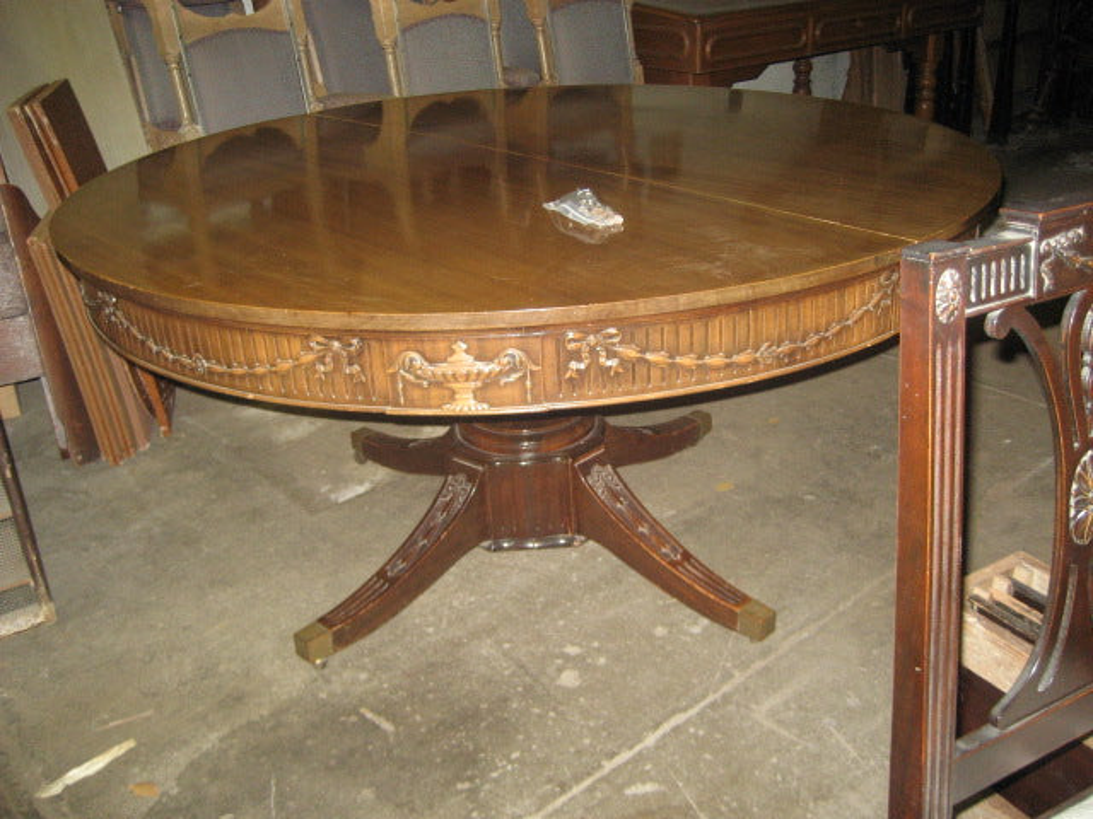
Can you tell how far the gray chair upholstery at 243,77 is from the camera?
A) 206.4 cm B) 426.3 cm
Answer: B) 426.3 cm
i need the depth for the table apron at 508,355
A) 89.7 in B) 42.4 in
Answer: A) 89.7 in
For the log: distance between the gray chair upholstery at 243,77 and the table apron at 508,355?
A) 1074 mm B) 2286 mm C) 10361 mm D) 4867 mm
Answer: B) 2286 mm
